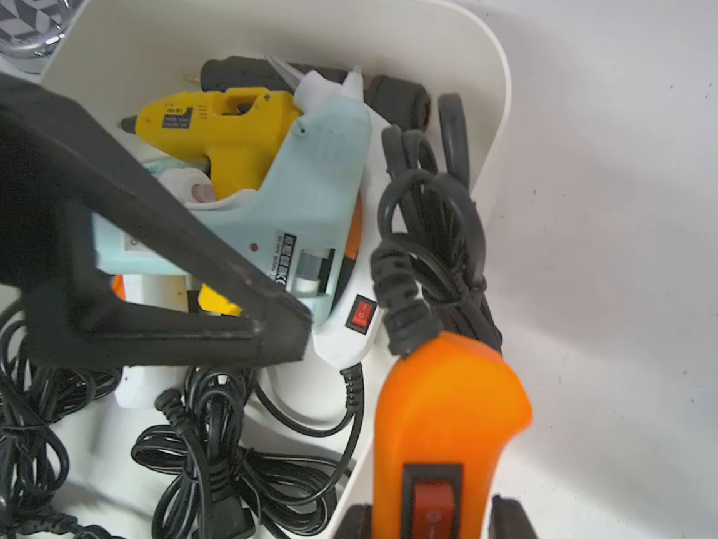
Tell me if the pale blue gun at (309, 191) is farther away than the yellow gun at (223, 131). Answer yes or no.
No
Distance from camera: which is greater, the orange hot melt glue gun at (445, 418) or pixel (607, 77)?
Pixel (607, 77)
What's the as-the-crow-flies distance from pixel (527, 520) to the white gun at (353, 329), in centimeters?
10.4cm
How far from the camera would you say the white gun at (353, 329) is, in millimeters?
176mm
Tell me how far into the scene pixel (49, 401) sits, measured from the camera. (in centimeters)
22.2cm
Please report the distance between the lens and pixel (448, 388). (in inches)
2.7in
